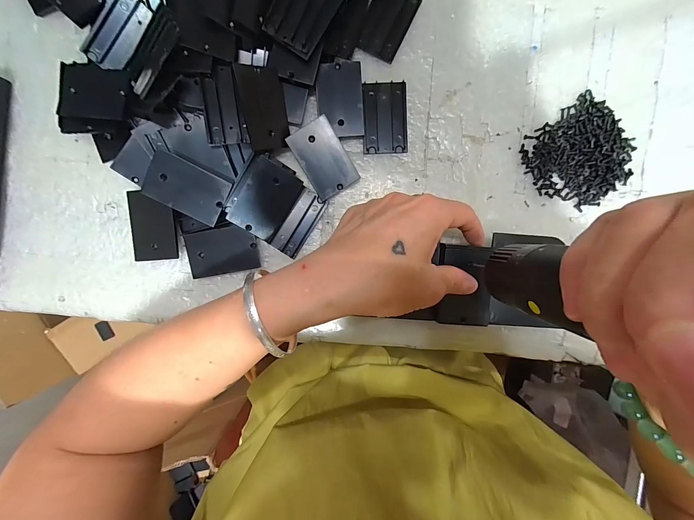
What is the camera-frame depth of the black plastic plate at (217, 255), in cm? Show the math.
Edges: (188, 258), (257, 244)
Actual size across the view ≈ 5.6 cm
Apparent size = sqrt((257 - 188)^2 + (258 - 244)^2) = 70 px
Focal length ≈ 300 px
Distance from the camera = focal length * actual size / apparent size = 300 * 5.6 / 70 = 24.0 cm
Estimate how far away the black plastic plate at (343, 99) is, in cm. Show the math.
Edges: (337, 62), (341, 137)
Actual size across the view ≈ 5.9 cm
Apparent size = sqrt((341 - 337)^2 + (137 - 62)^2) = 75 px
Distance from the camera = focal length * actual size / apparent size = 300 * 5.9 / 75 = 23.6 cm
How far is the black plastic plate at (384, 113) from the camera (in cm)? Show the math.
Edges: (383, 82), (385, 154)
Actual size across the view ≈ 5.7 cm
Apparent size = sqrt((385 - 383)^2 + (154 - 82)^2) = 72 px
Distance from the camera = focal length * actual size / apparent size = 300 * 5.7 / 72 = 23.8 cm
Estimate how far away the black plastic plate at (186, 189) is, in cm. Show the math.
Edges: (148, 168), (223, 206)
Actual size across the view ≈ 6.3 cm
Apparent size = sqrt((223 - 148)^2 + (206 - 168)^2) = 84 px
Distance from the camera = focal length * actual size / apparent size = 300 * 6.3 / 84 = 22.5 cm
